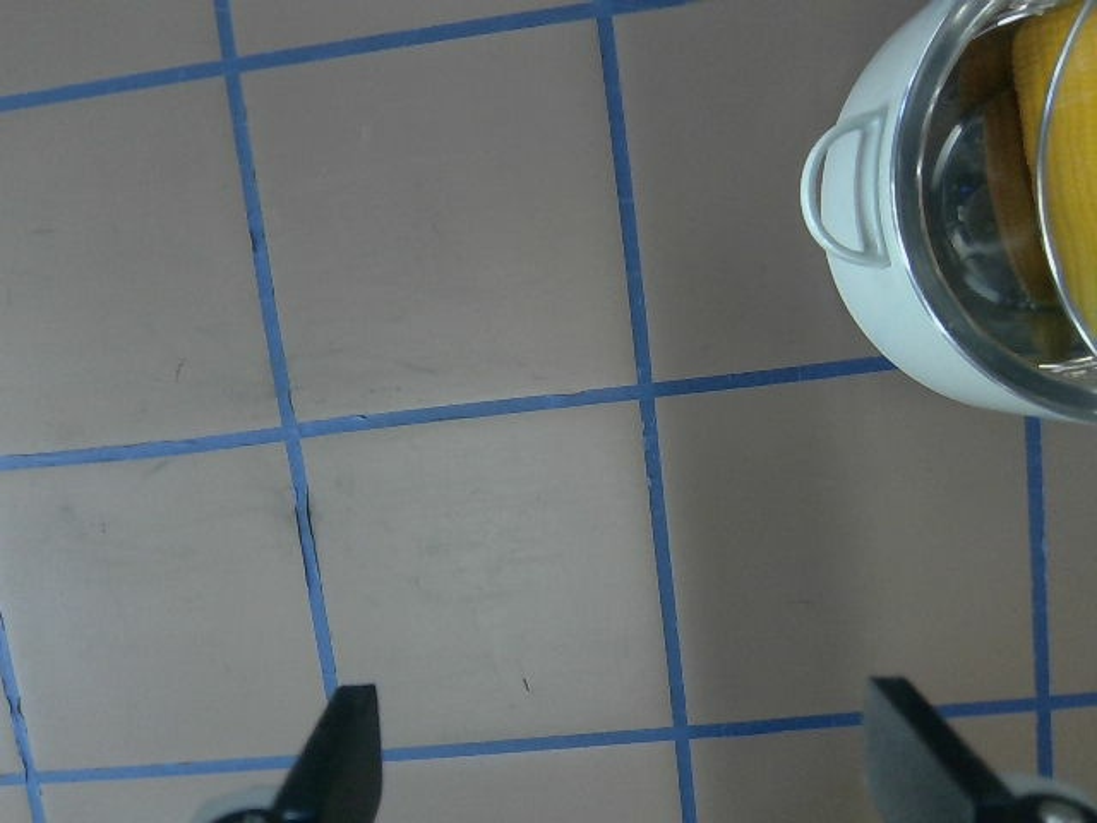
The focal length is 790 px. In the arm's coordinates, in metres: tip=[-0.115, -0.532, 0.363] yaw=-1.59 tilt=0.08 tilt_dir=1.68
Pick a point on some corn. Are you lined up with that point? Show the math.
Corn: at (1041, 35)
Spot straight below the gripper: (616, 437)
Offset right in the image ≈ 0.212 m
Offset up in the image ≈ 0.216 m
Image right, in the arm's axes = (cos(yaw), sin(yaw)) = (cos(-1.59), sin(-1.59)) = (-0.019, -1.000)
Image up, in the arm's axes = (-sin(yaw), cos(yaw)) = (1.000, -0.019)
Move = offset right · image right + offset up · image up = 0.212 · (-0.019, -1.000) + 0.216 · (1.000, -0.019) = (0.212, -0.216) m
Goal = tip + move = (-0.115, -0.532) + (0.212, -0.216) = (0.097, -0.748) m
Length of the move = √(0.212² + (-0.216)²) = 0.303 m
Lined up (within 0.02 m)? 0.303 ≥ 0.02, so no
